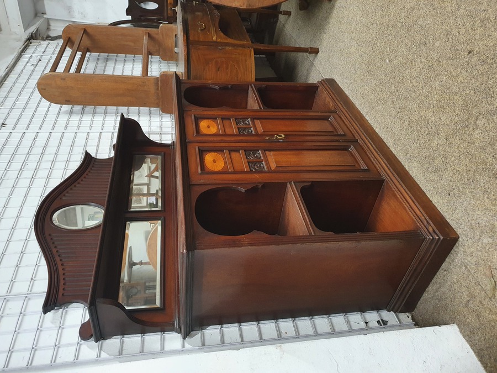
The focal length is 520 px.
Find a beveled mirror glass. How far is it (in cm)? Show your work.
Pixel: (141, 265)
Edges: (138, 307), (143, 221)
Span in the image = √((143 − 138)² + (307 − 221)²) = 86 px
Real span ≈ 33.8 cm
Distance = focal length × real span / span in the image = 520 × 33.8 / 86 = 204.4 cm
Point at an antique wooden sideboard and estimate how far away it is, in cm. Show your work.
Pixel: (240, 216)
Edges: (38, 236), (429, 200)
Span in the image = √((429 − 38)² + (236 − 200)²) = 393 px
Real span ≈ 152.8 cm
Distance = focal length × real span / span in the image = 520 × 152.8 / 393 = 202.2 cm
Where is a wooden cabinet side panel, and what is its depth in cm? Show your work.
Pixel: (221, 63)
Edges: (190, 61), (254, 66)
Span in the image = √((254 − 190)² + (66 − 61)²) = 64 px
Real span ≈ 34.9 cm
Distance = focal length × real span / span in the image = 520 × 34.9 / 64 = 283.6 cm
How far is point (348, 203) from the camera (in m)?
2.064
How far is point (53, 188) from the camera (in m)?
2.447
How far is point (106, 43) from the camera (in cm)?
355.8
